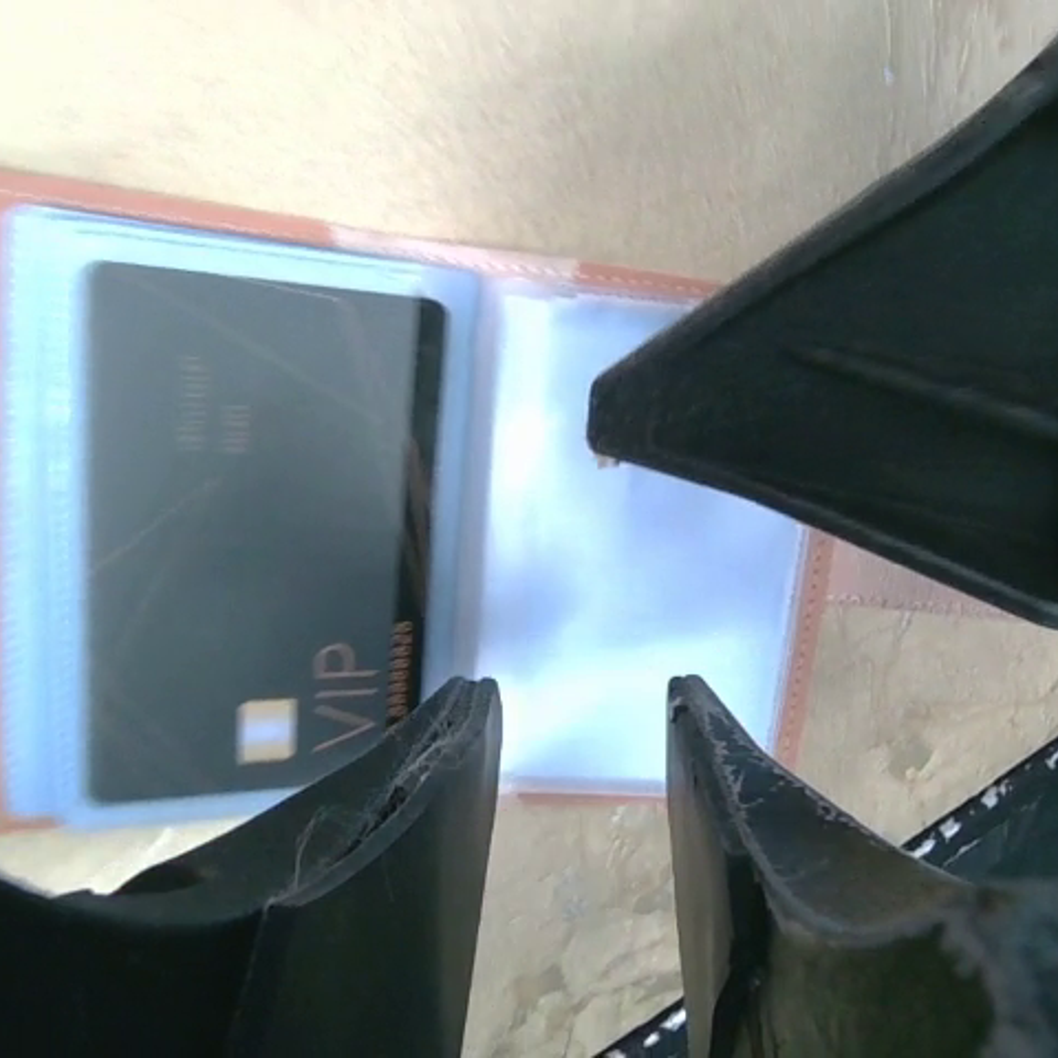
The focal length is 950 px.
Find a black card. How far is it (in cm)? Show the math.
Location: (261, 380)
Edge pixels: (265, 283), (265, 787)
Size in pixels = 787 - 283 = 504 px
Actual size ~ 8.8 cm
Distance from the camera = focal length * actual size / size in pixels = 950 * 8.8 / 504 = 16.6 cm
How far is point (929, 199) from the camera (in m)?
0.115
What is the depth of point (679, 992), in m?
0.225
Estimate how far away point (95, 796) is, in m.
0.162
